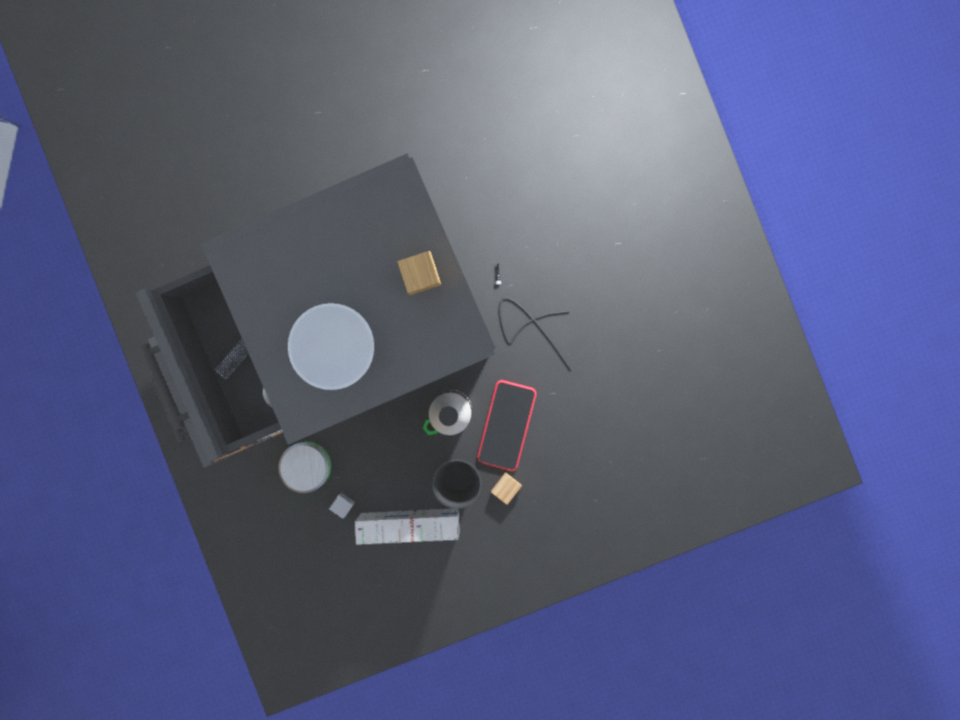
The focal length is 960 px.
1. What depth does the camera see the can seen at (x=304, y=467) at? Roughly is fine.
Around 163 centimetres.
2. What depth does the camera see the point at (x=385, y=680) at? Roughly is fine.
Around 254 centimetres.
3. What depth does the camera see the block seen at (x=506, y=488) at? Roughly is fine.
Around 164 centimetres.
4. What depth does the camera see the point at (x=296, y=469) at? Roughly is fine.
Around 163 centimetres.
